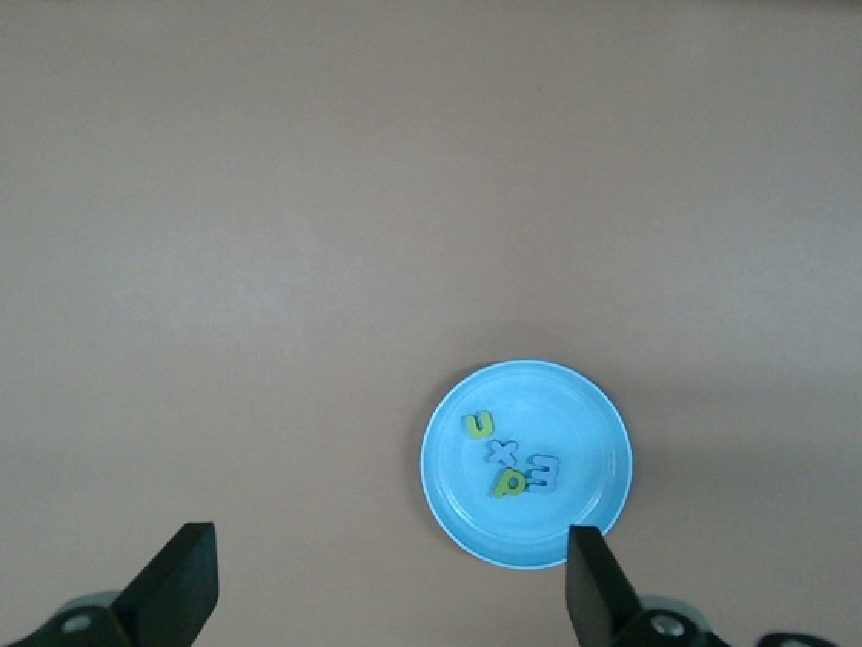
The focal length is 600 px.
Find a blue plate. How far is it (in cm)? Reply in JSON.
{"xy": [524, 451], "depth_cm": 58.8}
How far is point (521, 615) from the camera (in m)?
0.593
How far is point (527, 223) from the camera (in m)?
0.591
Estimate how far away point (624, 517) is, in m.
0.589
